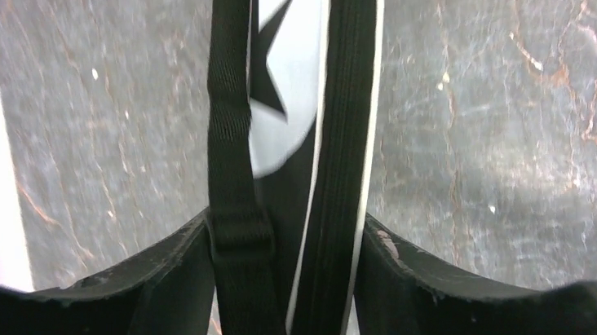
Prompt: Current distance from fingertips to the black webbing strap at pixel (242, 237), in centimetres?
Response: 2.4 centimetres

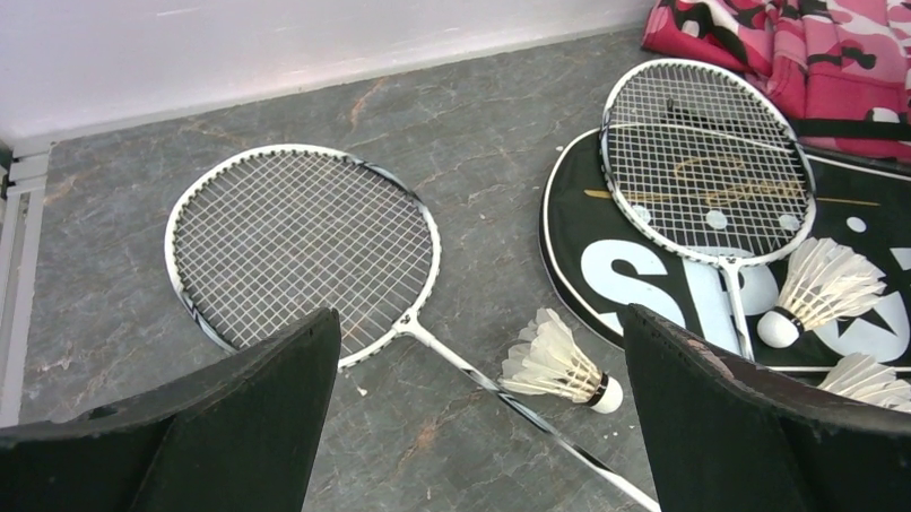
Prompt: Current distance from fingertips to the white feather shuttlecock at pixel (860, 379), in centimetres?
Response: 31.5 centimetres

